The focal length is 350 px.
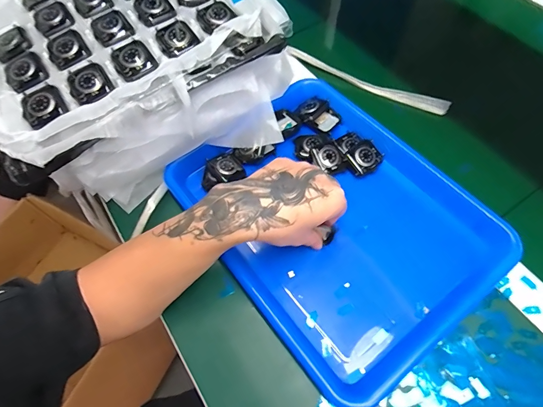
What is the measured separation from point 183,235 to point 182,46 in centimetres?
19.9

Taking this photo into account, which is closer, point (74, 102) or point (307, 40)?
point (74, 102)

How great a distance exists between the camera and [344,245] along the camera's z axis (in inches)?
15.04

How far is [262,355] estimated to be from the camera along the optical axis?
1.119 ft

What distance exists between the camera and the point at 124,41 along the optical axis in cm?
35.7

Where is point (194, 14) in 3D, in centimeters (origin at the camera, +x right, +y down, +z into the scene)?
(-8.3, -20.5, 37.3)

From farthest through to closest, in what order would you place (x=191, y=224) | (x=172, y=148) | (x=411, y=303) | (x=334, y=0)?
1. (x=334, y=0)
2. (x=172, y=148)
3. (x=411, y=303)
4. (x=191, y=224)

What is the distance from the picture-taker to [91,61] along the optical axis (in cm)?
35.0

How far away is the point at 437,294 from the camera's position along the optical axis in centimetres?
34.9

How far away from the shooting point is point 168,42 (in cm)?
35.2

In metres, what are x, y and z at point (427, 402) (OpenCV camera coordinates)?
(0.140, 0.178, 0.310)

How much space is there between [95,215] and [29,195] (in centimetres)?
54.2

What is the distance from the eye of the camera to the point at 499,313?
340mm

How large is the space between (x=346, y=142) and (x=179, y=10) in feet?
0.791

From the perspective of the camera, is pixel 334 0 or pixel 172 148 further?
pixel 334 0

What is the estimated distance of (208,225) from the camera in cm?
28.3

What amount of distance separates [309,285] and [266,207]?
126 mm

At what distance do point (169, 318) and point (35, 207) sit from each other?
3.143 ft

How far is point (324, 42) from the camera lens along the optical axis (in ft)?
3.585

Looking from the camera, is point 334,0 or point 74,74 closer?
point 74,74

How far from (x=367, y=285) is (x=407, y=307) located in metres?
0.043

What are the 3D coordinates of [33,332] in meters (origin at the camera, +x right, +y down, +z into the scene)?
(-0.203, 0.110, 0.294)

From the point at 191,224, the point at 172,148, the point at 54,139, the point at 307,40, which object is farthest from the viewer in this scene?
the point at 307,40
